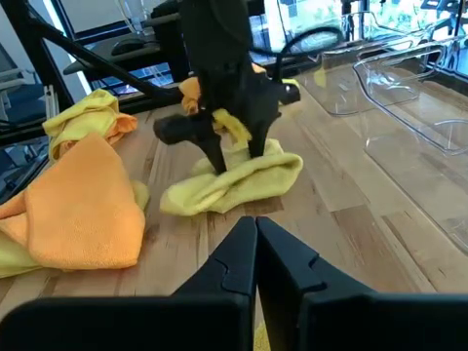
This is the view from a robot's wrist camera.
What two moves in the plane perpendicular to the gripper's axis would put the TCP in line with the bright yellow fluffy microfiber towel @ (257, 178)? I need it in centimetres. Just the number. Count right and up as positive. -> 2.3, -7.3
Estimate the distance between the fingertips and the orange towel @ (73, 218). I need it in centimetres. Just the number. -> 29.6
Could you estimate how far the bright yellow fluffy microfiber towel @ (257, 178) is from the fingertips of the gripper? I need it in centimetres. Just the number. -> 25.3
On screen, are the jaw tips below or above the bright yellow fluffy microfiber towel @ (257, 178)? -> below
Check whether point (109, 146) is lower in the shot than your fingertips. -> no
